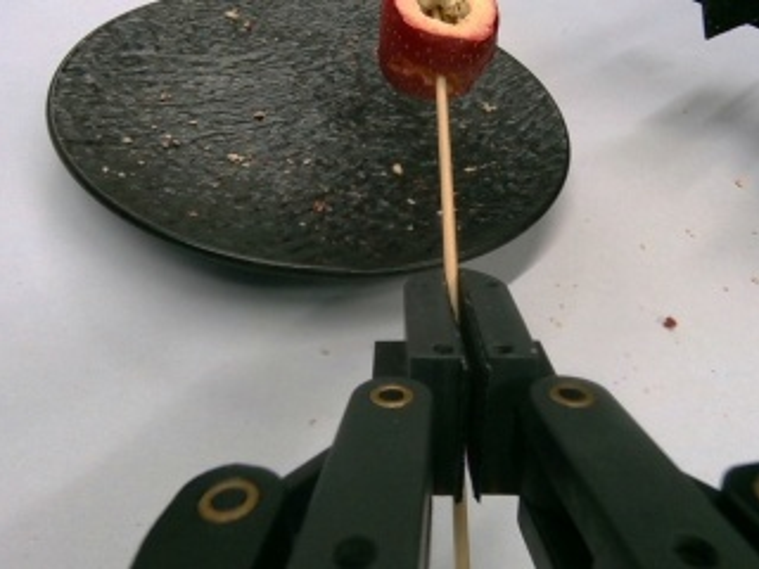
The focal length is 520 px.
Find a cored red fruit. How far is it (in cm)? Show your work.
Pixel: (435, 43)
Opposite edges: (380, 49), (494, 49)
Size in the image = 494 - 380 = 114 px
Real size ≈ 2.6 cm
Distance from the camera = focal length * real size / size in the image = 520 * 2.6 / 114 = 11.9 cm
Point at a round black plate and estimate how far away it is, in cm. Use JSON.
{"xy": [236, 131], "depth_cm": 20.9}
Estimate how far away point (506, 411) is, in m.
0.072
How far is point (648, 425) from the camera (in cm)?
16.2
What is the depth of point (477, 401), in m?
0.074
